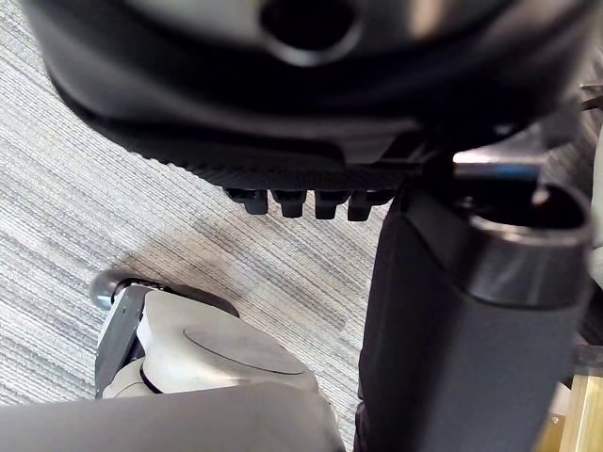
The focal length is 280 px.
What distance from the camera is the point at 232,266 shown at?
1.434 ft

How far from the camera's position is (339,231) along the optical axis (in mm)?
514

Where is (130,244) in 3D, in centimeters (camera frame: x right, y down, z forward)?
(-26.3, 0.5, 40.2)

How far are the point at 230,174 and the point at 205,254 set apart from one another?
0.384 metres

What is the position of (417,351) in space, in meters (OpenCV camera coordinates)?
(0.017, 0.018, 0.046)

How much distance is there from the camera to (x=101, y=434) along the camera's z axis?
0.199 feet

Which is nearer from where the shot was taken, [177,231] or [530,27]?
[530,27]

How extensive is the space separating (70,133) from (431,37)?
518 millimetres

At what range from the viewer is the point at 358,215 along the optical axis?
12.2 centimetres

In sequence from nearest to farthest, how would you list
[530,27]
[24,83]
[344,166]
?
[530,27], [344,166], [24,83]

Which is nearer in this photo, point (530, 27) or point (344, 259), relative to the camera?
point (530, 27)

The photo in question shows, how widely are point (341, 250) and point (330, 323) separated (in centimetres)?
13.1

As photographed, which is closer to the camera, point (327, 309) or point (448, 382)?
point (448, 382)

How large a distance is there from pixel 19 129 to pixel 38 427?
501 millimetres

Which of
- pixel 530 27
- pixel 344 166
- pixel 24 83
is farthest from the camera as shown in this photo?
pixel 24 83

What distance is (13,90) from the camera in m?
0.369

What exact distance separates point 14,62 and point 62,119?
10.2cm

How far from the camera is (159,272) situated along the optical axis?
1.338ft

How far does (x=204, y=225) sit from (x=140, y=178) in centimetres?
11.2

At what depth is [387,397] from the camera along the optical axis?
0.053 m

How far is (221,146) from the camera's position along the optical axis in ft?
0.186

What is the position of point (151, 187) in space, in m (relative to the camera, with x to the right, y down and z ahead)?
(-0.242, -0.079, 0.416)

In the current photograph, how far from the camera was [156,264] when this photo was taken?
1.337 feet
